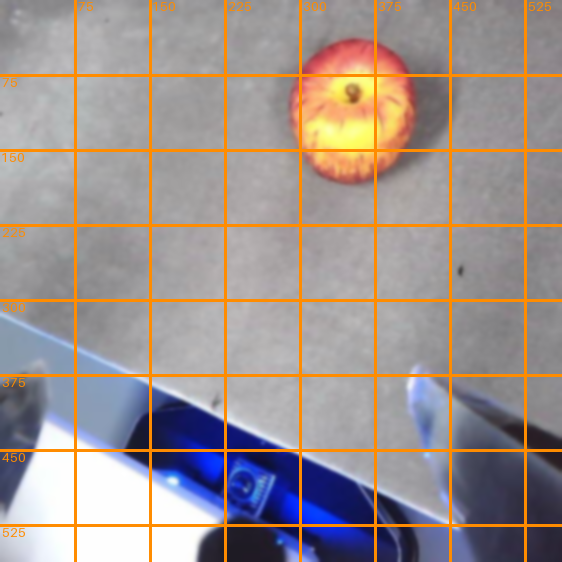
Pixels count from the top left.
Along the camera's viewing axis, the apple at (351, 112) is 27.6 centimeters out.
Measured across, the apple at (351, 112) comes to 6.7 centimeters.
